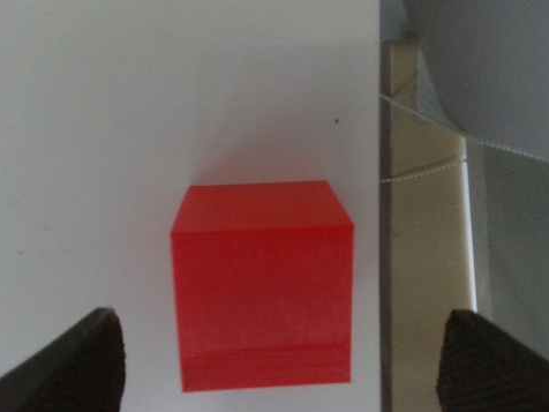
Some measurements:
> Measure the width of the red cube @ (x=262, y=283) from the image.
Roughly 0.049 meters
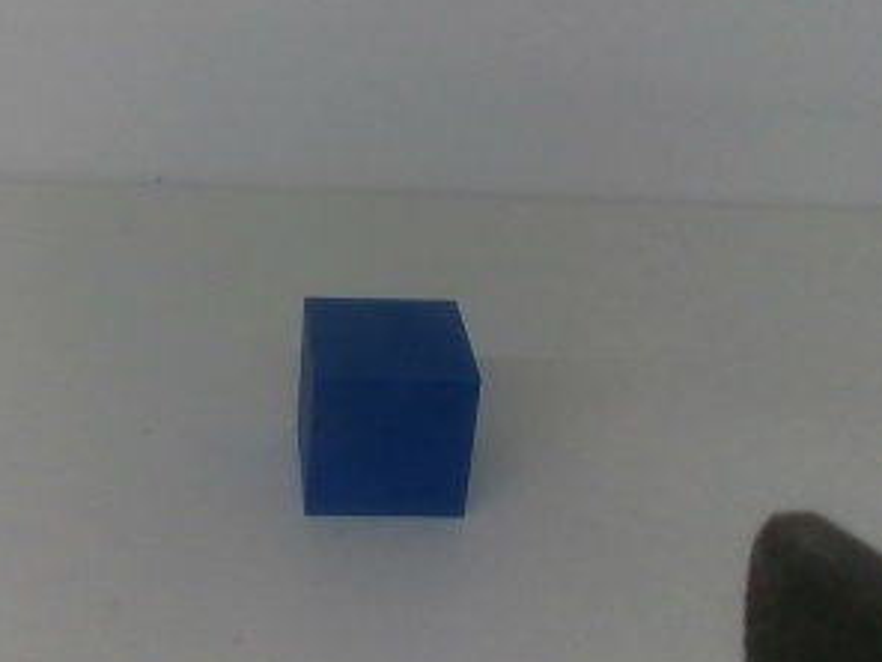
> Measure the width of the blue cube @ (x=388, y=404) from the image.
Roughly 0.052 meters
